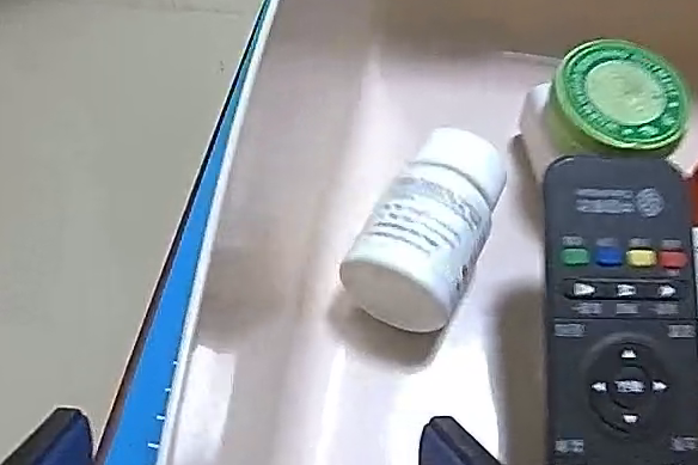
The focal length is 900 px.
1. Hauling the black remote @ (623, 322) over to the white pill bottle @ (426, 226), which side of the black remote @ (623, 322) is the trailing side, left or right?
A: right
B: left
A: right
2. Which side of the image centre has room free of the green tin @ (623, 95), right or left?
A: left
B: right
A: left
3. If each object's y is its pixel distance from the top edge of the image, which is nearer zero, the black remote @ (623, 322) or the white pill bottle @ (426, 226)?
A: the white pill bottle
B: the black remote
A: the white pill bottle
4. To remove the black remote @ (623, 322) from the shot by discarding one half, right or left, which half goes?
A: left
B: right
B: right
